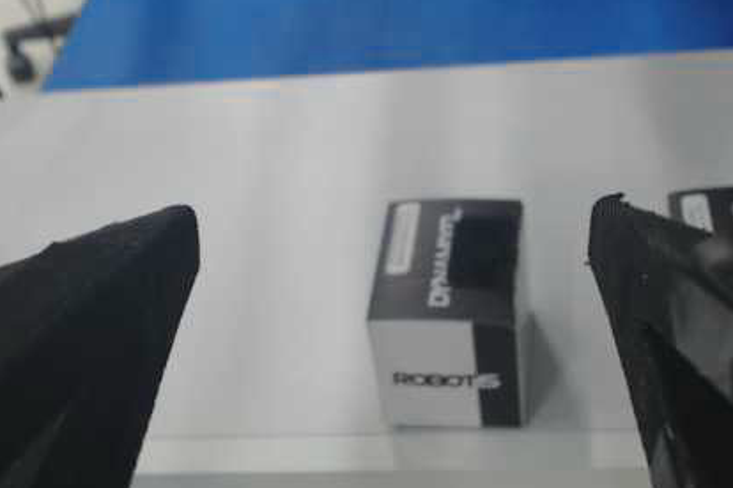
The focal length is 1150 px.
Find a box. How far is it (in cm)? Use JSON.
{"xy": [448, 320], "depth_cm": 36.1}
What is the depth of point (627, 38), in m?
0.695
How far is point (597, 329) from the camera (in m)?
0.423
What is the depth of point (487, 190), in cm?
49.2
